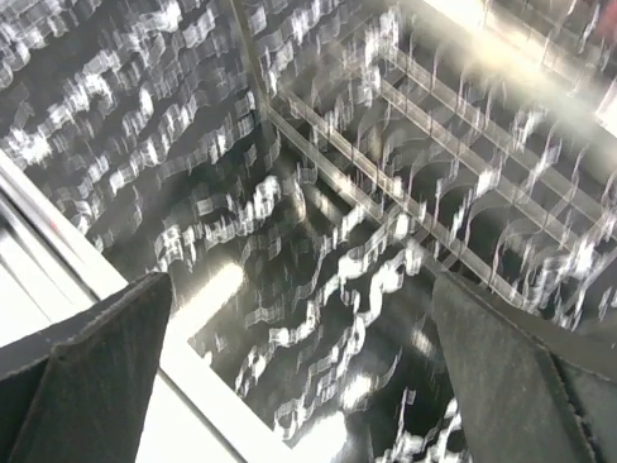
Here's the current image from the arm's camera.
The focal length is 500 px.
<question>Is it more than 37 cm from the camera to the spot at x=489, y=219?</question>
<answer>Yes.</answer>
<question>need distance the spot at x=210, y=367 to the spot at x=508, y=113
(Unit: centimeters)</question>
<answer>45 cm.</answer>
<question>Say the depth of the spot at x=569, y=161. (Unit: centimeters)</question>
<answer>56 cm.</answer>
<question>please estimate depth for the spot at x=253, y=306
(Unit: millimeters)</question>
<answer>545 mm.</answer>
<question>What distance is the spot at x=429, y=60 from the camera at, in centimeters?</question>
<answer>62 cm.</answer>
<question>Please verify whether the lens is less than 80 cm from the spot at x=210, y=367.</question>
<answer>Yes.</answer>
